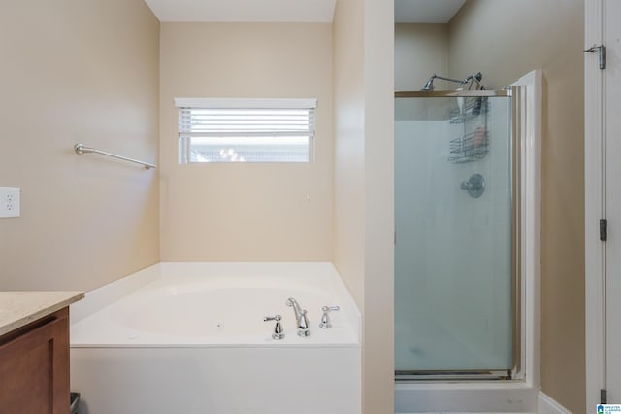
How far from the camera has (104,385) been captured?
1.30m

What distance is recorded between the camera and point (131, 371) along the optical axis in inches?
51.4

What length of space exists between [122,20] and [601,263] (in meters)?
2.78

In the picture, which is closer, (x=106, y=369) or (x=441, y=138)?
(x=106, y=369)

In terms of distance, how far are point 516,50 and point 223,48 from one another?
6.57 feet

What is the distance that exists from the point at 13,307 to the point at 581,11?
90.8 inches

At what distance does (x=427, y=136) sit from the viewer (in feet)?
5.77

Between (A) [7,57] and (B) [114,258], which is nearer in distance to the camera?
(A) [7,57]

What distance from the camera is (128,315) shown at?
1704mm

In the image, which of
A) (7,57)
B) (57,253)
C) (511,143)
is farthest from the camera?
(511,143)

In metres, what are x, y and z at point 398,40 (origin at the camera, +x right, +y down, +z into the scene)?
(0.75, -1.43, 2.60)

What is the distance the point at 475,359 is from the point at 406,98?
60.6 inches

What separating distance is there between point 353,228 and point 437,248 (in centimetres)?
59

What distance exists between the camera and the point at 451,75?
2.54 meters

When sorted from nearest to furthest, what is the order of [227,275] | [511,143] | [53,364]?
1. [53,364]
2. [511,143]
3. [227,275]

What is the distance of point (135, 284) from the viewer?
2.02m

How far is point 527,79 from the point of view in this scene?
164cm

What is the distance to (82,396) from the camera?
1290 millimetres

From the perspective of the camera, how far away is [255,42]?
2.37 meters

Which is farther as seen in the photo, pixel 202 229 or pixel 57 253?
pixel 202 229

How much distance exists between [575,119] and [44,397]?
7.09 feet

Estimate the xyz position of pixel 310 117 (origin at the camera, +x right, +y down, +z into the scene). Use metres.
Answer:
(0.00, -0.72, 2.42)

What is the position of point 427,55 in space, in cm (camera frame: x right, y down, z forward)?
(100, -129, 259)
